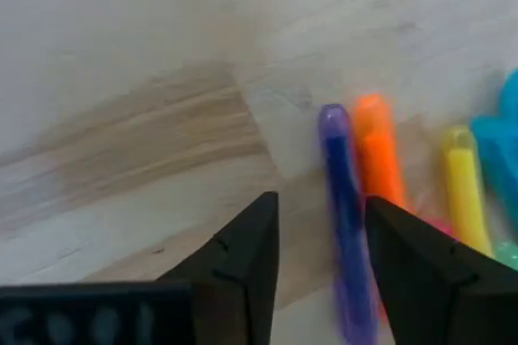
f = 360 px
The camera depth at the yellow marker is 11.7 centimeters.
The sideways correction needed to align the end effector with the yellow marker is 4.5 centimeters right.
Aligning the fingers with the yellow marker, as seen in the wrist camera, takes a vertical move of 0.9 centimeters up.
